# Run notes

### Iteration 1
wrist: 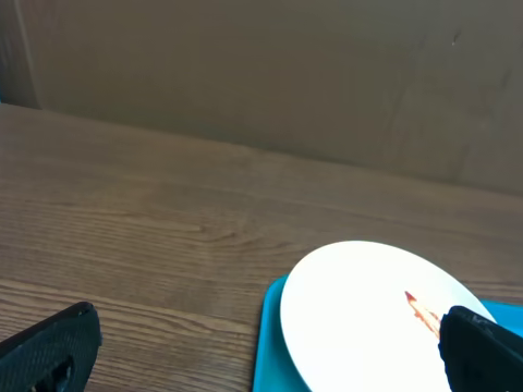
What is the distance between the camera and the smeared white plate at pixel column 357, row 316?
30.8cm
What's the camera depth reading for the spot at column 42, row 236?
35.7cm
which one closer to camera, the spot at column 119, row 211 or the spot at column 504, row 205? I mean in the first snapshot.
the spot at column 119, row 211
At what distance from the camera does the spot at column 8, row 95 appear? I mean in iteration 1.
64.4cm

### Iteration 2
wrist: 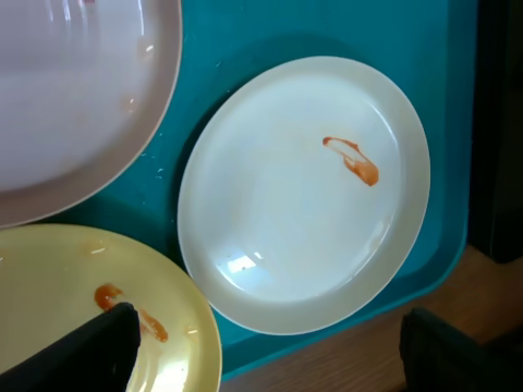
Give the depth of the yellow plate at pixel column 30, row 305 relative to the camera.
19.4cm

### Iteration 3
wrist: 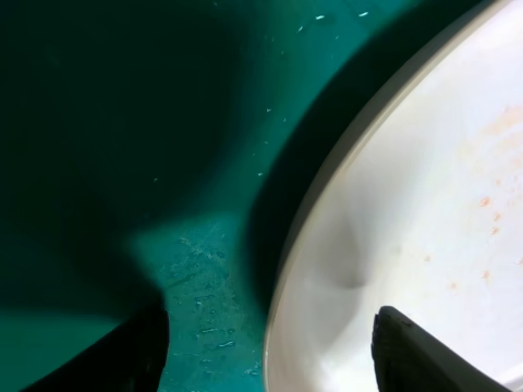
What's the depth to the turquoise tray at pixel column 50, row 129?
7.0cm
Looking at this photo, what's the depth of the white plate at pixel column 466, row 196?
9.9cm
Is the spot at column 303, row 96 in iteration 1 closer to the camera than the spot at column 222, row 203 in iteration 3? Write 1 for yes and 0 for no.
0
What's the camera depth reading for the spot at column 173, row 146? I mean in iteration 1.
57.7cm
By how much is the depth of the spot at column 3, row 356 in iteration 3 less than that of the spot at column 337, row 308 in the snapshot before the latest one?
18.0cm
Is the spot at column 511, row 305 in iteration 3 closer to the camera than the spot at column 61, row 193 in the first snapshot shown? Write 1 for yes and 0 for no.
1
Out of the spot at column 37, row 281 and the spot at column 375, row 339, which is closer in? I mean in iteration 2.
the spot at column 37, row 281
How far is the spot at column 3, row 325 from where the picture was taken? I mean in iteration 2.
19.1cm
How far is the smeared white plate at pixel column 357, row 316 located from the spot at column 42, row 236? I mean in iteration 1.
31.5cm
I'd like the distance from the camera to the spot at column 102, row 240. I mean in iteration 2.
19.4cm
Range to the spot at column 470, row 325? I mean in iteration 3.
12.5cm
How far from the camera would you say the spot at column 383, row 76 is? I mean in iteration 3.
7.8cm
